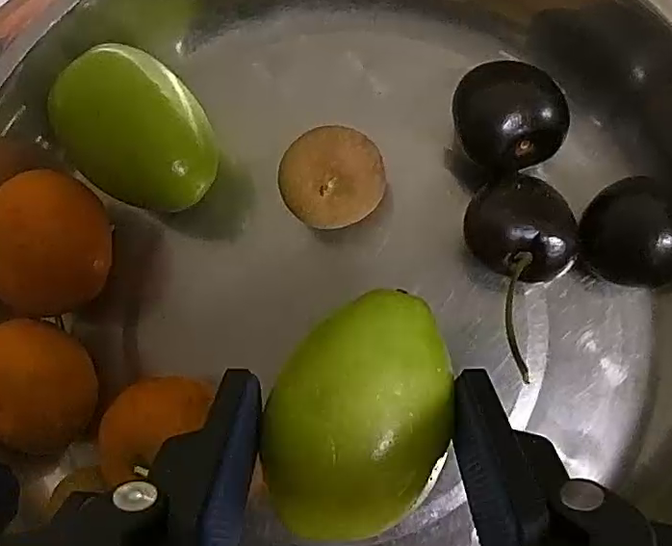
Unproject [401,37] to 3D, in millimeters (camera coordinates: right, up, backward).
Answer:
(19, 67, -158)

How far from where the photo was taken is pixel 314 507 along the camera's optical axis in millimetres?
107

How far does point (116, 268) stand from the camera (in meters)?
0.164

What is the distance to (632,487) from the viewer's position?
0.129m

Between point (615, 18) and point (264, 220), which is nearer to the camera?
point (615, 18)

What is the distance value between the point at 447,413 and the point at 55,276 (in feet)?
0.331

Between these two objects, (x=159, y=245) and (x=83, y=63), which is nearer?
(x=83, y=63)

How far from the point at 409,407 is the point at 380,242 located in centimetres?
5.6

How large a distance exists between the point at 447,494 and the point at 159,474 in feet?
0.261

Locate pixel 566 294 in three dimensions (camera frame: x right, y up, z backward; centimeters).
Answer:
(5.8, -0.6, -14.2)

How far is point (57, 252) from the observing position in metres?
0.138

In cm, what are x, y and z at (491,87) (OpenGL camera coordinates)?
(3.7, 4.4, -13.3)

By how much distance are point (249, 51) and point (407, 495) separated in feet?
0.421

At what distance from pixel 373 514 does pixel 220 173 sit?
10.1cm

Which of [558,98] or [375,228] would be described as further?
[375,228]

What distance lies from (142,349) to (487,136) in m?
0.108

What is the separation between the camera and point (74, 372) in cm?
14.1

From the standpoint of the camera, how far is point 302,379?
0.112 m

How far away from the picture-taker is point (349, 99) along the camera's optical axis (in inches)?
6.26

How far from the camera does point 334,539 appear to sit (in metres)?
0.111

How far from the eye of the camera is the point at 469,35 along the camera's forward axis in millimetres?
152
